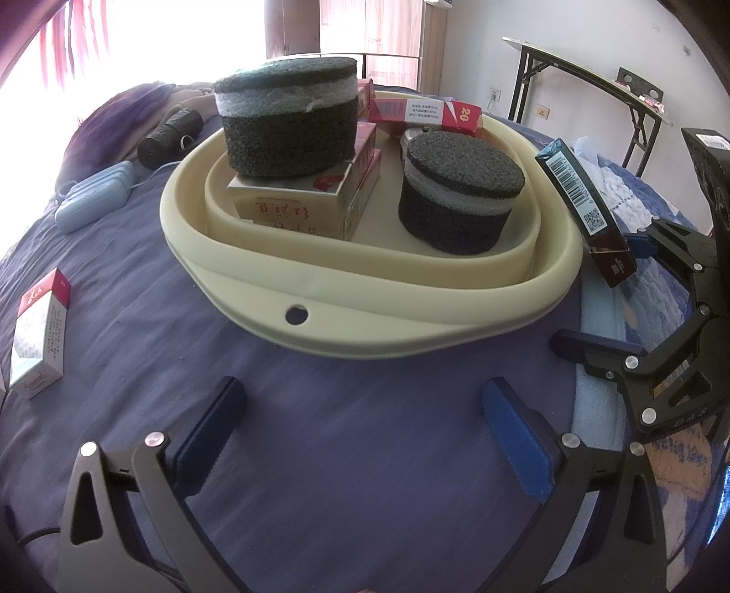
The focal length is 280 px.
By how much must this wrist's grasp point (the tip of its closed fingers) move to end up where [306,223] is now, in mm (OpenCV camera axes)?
(-28, -73, 2)

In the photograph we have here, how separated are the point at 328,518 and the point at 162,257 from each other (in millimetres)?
198

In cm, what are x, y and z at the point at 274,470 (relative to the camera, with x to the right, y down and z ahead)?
(-3.9, 7.5, 10.4)

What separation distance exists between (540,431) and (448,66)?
85.77 inches

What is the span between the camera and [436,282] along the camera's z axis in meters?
0.113

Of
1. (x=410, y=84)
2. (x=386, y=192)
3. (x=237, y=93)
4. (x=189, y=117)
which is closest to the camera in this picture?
(x=237, y=93)

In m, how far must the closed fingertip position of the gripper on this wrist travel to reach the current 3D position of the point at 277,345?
0.045

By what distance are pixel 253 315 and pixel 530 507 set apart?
0.150 m

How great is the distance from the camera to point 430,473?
0.344 ft

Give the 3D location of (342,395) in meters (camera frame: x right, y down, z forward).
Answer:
(-0.010, 0.043, 0.124)

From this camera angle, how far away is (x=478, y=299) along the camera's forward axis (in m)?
0.092

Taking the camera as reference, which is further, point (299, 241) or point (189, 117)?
point (189, 117)

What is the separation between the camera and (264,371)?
0.129m

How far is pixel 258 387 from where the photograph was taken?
0.408ft

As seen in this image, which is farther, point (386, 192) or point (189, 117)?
point (189, 117)

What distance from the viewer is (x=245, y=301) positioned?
0.313 feet

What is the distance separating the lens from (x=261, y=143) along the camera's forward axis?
0.348 ft

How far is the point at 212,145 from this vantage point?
0.161m

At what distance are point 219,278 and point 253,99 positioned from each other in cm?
7.6

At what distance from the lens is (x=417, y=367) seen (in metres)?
0.133

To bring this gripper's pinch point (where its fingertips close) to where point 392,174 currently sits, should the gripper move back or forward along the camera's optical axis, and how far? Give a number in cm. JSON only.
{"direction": "forward", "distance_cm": 6.3}

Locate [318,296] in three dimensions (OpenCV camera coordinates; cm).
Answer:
(-1.6, -0.2, 9.5)

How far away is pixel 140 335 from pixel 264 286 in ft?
0.367

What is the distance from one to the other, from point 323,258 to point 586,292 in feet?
0.597

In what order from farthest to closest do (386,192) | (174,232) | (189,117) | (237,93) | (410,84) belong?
(410,84) → (189,117) → (386,192) → (174,232) → (237,93)

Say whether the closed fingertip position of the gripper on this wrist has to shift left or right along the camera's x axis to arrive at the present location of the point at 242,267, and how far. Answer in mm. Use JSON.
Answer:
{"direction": "left", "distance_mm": 45}

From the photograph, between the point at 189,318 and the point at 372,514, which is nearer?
the point at 372,514
